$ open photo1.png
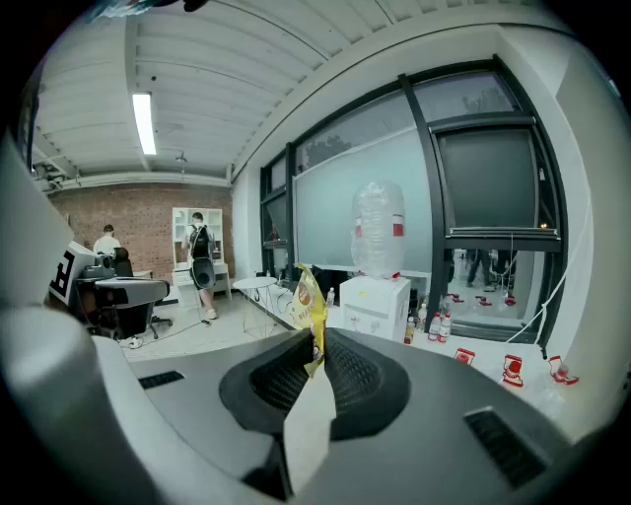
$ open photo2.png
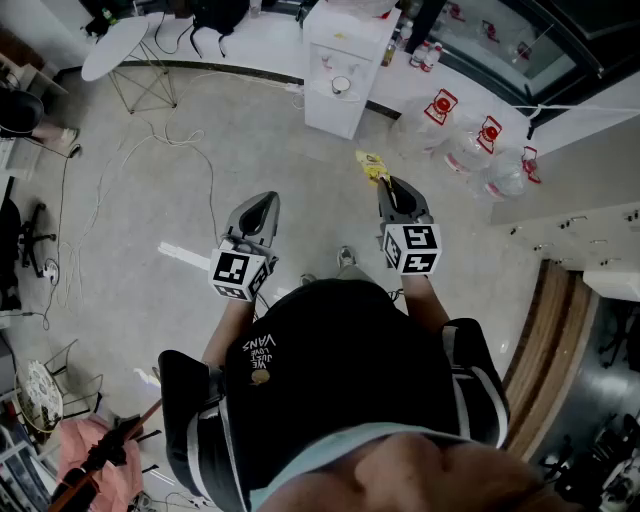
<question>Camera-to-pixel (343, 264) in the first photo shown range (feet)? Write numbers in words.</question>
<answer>five feet</answer>
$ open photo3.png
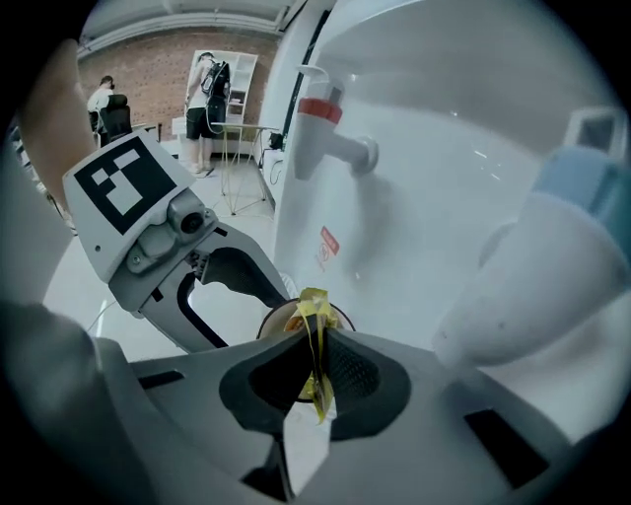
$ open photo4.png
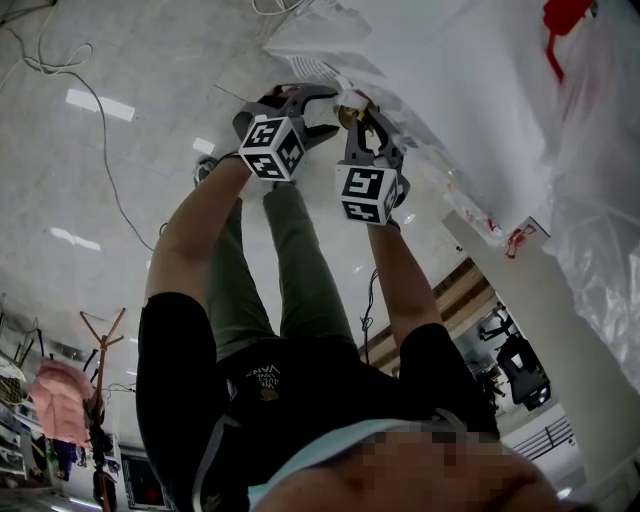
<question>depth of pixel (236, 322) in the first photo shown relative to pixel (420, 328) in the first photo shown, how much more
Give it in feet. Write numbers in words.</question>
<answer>three feet</answer>
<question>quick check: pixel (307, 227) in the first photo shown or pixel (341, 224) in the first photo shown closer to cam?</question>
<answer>pixel (341, 224) in the first photo shown</answer>
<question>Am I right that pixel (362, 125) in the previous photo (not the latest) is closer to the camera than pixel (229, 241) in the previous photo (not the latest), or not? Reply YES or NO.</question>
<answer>YES</answer>
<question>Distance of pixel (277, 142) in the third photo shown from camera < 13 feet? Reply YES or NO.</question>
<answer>YES</answer>
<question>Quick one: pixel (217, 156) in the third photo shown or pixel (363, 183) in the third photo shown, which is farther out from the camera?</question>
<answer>pixel (217, 156) in the third photo shown</answer>
